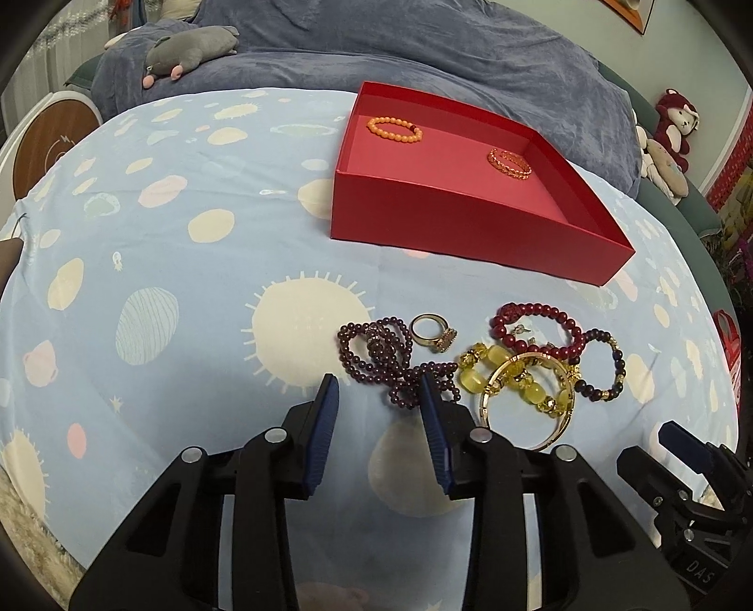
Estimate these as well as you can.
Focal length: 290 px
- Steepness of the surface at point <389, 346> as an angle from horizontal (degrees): 11
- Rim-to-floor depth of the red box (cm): 4.8
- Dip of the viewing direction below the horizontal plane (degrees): 55
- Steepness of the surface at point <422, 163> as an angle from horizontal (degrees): 1
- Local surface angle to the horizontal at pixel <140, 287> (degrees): 0
